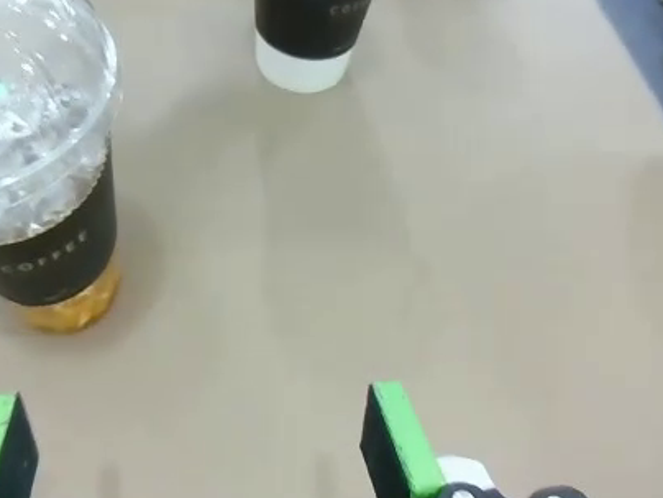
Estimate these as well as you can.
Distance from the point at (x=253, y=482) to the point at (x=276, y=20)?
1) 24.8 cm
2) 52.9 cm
1
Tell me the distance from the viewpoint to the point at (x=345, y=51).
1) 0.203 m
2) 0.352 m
2
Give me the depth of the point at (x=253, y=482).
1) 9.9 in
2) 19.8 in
1
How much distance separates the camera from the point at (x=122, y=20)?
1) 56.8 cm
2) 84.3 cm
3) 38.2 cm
3
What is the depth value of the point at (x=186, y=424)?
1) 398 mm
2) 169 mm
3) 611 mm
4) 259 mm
4
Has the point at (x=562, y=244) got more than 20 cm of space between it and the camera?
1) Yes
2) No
1
